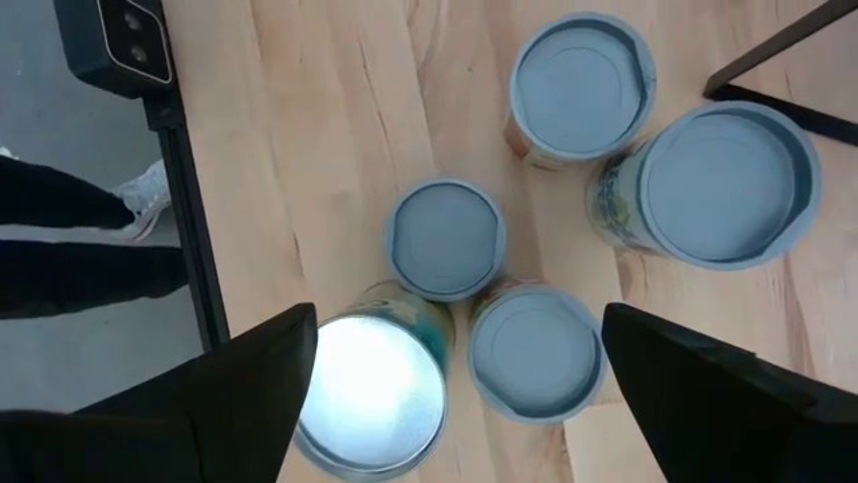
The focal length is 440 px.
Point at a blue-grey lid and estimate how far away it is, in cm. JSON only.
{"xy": [445, 232], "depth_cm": 23.2}
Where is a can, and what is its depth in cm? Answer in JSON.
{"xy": [704, 200], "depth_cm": 17.3}
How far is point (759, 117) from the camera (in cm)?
16.5
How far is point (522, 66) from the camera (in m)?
0.200
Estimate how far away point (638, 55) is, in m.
0.190
